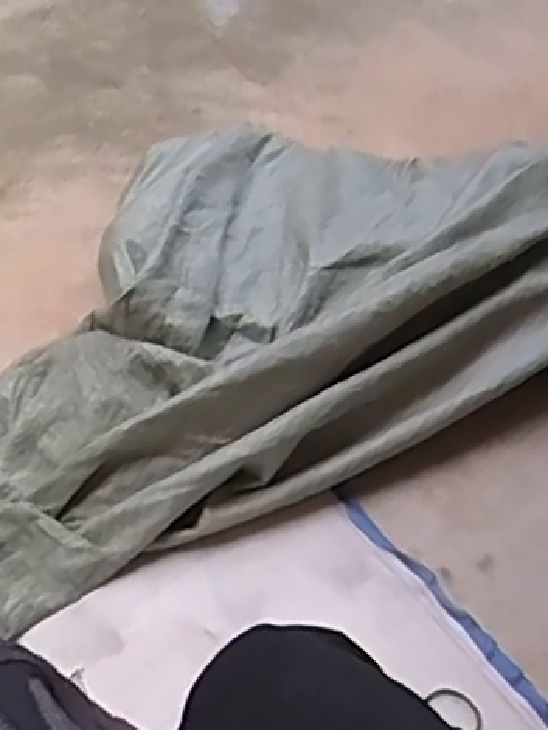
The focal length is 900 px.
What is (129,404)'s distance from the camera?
100.8 centimetres

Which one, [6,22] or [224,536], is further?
[6,22]

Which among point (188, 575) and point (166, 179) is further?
point (166, 179)

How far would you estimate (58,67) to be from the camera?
1724 mm

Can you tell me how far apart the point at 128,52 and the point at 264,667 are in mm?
1474

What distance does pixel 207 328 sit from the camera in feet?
3.54

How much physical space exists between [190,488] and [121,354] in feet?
0.55

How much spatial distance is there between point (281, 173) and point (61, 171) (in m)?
0.45

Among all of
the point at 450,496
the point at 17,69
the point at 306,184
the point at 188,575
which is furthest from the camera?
the point at 17,69

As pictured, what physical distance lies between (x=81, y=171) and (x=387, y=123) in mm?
630

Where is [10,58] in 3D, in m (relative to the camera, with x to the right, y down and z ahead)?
(-0.506, -0.588, 1.701)

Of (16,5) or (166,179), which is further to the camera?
(16,5)

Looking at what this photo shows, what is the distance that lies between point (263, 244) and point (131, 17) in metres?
0.93

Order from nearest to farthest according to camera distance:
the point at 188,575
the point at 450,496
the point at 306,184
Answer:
the point at 188,575 → the point at 450,496 → the point at 306,184

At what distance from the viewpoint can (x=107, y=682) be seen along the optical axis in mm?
904

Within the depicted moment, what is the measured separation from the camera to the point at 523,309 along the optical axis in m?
1.13

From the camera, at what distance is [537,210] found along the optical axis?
122.1 cm

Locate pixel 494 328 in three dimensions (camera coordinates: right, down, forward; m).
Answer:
(0.275, -0.046, 1.115)

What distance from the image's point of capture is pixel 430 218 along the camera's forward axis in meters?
1.28

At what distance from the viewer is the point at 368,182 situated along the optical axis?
48.96 inches

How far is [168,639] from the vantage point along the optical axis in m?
0.94

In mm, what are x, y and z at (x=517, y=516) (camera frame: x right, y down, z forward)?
(290, 179, 1077)

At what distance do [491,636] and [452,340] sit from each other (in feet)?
1.11
